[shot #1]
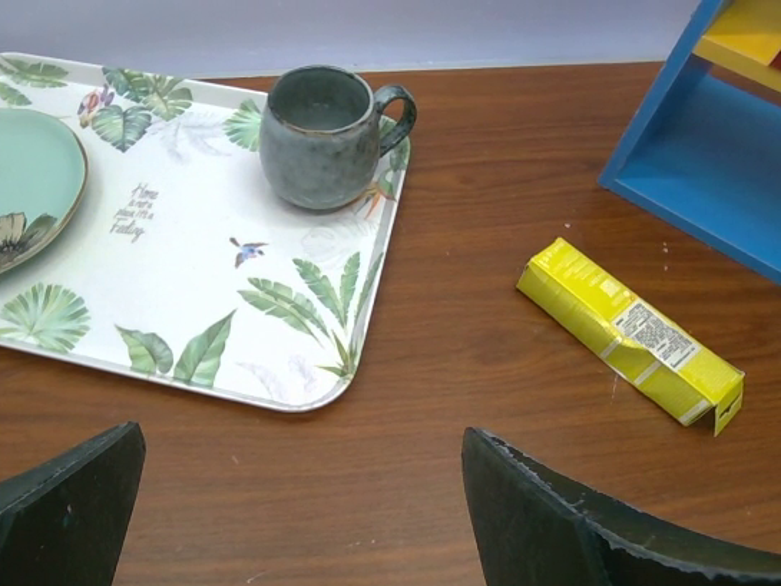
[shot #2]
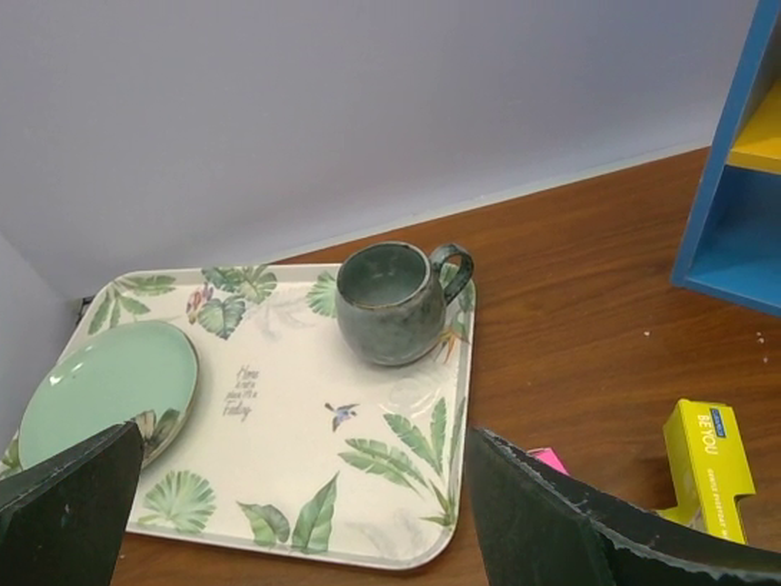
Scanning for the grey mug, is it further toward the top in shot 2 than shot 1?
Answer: No.
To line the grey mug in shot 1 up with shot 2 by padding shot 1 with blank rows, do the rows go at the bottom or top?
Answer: Top.
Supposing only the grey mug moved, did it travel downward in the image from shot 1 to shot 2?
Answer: Yes.
